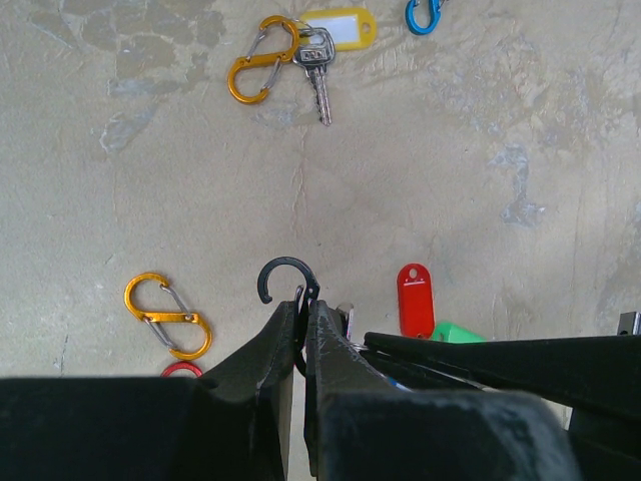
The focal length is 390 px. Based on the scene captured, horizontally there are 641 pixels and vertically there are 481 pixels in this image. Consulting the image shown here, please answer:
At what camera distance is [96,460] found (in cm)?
2.9

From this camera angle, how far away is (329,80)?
0.728ft

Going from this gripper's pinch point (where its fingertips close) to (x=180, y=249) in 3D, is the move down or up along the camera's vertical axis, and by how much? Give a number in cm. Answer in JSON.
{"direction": "up", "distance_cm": 2.2}

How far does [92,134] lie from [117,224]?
0.147 ft

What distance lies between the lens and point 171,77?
0.648 feet

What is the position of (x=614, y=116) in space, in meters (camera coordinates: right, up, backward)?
(0.216, 0.095, -0.287)

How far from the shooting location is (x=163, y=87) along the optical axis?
19.6 cm

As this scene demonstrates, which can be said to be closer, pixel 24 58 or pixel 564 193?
pixel 24 58

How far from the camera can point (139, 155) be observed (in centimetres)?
19.3

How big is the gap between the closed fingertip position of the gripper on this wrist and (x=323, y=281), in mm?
74

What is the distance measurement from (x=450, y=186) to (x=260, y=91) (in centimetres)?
12.8

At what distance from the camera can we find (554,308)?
27.2 cm

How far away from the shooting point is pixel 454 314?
248mm

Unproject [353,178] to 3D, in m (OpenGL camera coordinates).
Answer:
(0.016, 0.038, -0.227)

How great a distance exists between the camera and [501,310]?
0.849ft

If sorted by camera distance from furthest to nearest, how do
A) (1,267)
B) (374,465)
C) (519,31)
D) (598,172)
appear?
(598,172), (519,31), (1,267), (374,465)

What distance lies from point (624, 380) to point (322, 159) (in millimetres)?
171

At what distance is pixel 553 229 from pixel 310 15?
0.212 m

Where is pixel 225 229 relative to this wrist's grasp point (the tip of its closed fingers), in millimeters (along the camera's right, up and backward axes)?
(-45, 32, -58)

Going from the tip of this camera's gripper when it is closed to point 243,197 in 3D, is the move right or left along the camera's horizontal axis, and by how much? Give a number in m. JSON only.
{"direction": "left", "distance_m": 0.036}

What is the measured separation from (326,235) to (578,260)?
19.1 cm

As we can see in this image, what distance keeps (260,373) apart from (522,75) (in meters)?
0.274

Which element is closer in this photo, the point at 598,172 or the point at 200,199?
the point at 200,199

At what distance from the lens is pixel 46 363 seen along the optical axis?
0.598 feet

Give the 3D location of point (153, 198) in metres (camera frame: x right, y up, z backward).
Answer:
(-0.087, 0.023, -0.196)

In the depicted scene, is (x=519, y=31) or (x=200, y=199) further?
(x=519, y=31)

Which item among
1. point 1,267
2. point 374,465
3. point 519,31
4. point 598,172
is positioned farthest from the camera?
point 598,172
